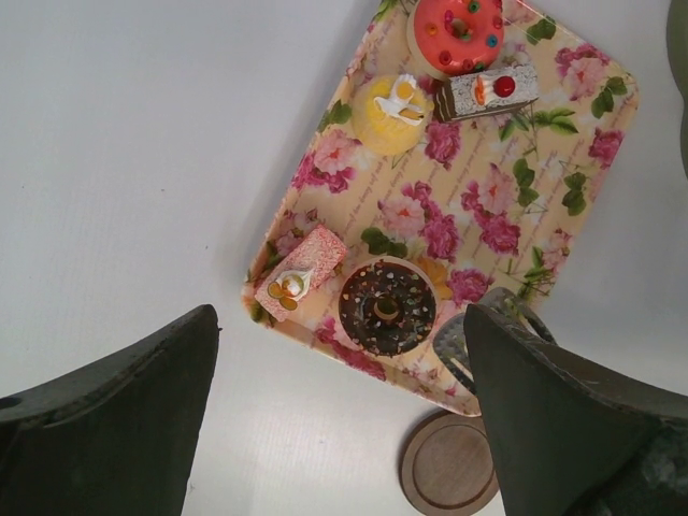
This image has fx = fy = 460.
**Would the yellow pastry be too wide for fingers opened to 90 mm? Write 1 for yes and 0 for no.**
0

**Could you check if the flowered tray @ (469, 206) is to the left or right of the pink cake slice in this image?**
right

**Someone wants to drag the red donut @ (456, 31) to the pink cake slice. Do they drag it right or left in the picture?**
left

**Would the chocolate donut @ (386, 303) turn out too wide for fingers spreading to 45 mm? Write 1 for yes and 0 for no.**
1

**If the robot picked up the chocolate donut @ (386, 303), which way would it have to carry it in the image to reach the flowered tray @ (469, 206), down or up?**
up

